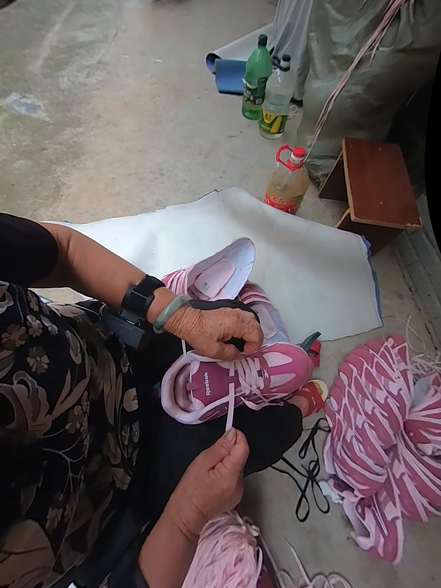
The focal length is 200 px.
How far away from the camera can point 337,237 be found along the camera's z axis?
762 mm

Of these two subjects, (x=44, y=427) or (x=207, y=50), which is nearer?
(x=44, y=427)

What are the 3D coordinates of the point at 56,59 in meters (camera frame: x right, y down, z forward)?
(-1.291, -1.846, 1.603)

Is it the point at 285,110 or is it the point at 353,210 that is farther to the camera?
the point at 285,110

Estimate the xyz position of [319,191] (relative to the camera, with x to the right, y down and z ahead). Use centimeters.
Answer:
(51.6, -53.1, 105.8)

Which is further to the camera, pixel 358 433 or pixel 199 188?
pixel 199 188

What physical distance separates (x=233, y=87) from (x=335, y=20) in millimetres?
815

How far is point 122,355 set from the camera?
312 millimetres

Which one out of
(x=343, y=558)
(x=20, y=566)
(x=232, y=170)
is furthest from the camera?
(x=232, y=170)

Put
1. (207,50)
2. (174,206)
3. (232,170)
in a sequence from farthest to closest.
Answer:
(207,50) → (232,170) → (174,206)

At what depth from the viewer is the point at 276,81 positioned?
1.07 metres

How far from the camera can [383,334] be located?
0.80 m

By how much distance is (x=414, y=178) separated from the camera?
885 mm

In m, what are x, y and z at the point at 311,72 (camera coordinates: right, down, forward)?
(0.440, -1.071, 0.987)

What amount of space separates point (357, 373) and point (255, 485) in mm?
484

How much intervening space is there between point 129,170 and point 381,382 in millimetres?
1498

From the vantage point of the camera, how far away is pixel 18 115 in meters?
1.33

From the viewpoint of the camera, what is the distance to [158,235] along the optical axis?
0.99 metres

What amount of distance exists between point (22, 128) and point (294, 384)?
6.637 feet

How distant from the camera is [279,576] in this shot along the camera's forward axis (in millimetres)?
561

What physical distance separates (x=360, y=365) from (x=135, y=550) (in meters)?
0.74

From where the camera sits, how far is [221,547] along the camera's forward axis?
44.4cm

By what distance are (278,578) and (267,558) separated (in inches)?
2.57
